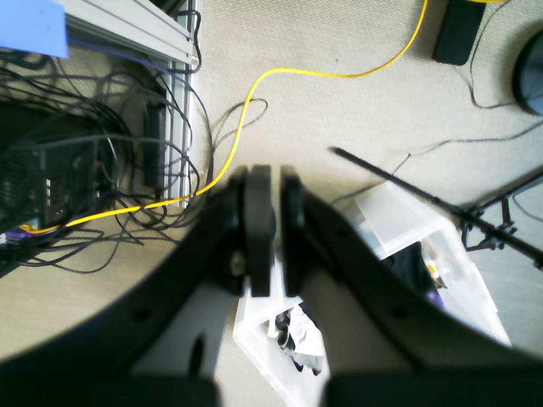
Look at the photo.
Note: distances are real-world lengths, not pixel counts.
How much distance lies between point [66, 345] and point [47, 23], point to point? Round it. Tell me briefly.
Roughly 0.28 m in a straight line.
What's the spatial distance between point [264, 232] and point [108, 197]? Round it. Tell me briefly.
My estimate is 0.81 m.
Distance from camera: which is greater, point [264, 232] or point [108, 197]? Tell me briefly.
Point [108, 197] lies farther out.
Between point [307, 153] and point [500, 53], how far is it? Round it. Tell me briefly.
That's roughly 0.52 m.
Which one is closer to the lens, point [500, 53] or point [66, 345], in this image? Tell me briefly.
Point [66, 345] is nearer the lens.
